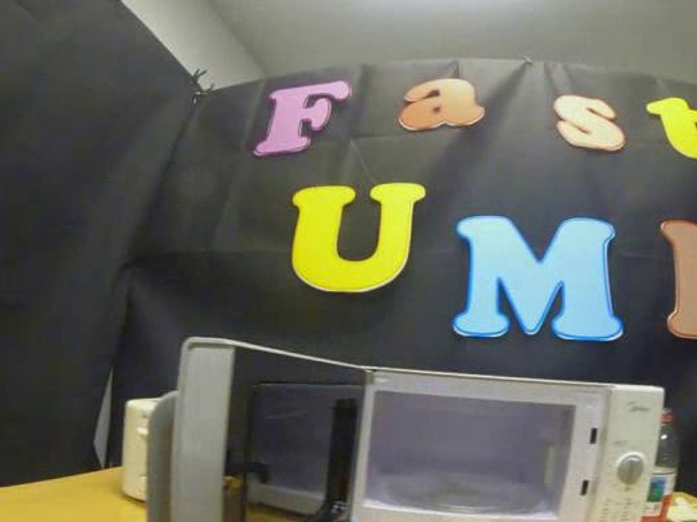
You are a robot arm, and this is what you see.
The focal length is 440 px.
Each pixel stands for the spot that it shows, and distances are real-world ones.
the spot at pixel x=89, y=419 distance from the spot at pixel x=430, y=475 - 86.0cm
depth reading for the spot at pixel x=547, y=499 - 44.2cm
3D distance between the microwave door at x=203, y=451 and the spot at pixel x=168, y=125 - 134.7cm
the spot at pixel x=89, y=419 depth estimate - 89.0cm
real distance the spot at pixel x=547, y=499 to the spot at pixel x=384, y=50 - 279.5cm
the microwave door at x=203, y=451 distance to camera - 17.8cm
